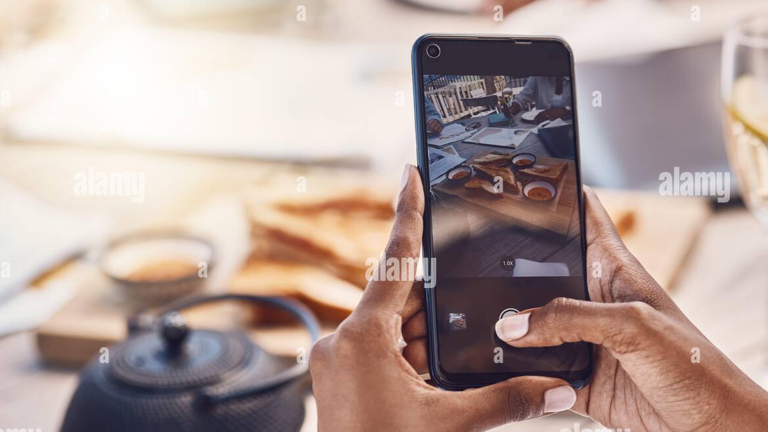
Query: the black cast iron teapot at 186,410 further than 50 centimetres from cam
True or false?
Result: True
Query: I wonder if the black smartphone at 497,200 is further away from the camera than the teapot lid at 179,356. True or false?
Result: False
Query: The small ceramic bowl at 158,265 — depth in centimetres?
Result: 88.5 centimetres
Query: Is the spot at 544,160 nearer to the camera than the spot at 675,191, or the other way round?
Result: The spot at 544,160
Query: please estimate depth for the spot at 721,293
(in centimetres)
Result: 89.8 centimetres
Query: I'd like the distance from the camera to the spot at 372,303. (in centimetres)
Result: 57.2 centimetres
